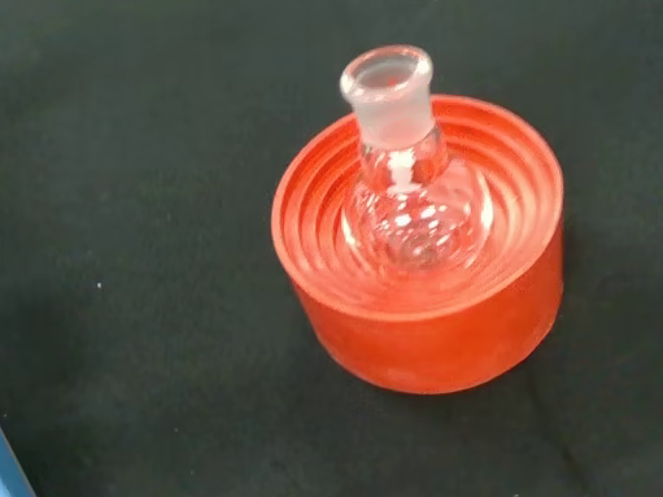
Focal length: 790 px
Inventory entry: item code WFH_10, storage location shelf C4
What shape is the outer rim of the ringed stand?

Round, like a circle

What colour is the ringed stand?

Bright orange-red

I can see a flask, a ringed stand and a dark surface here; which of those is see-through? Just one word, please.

Flask

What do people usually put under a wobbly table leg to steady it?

A folded piece of paper

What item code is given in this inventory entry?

WFH_10

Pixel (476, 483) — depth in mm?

254

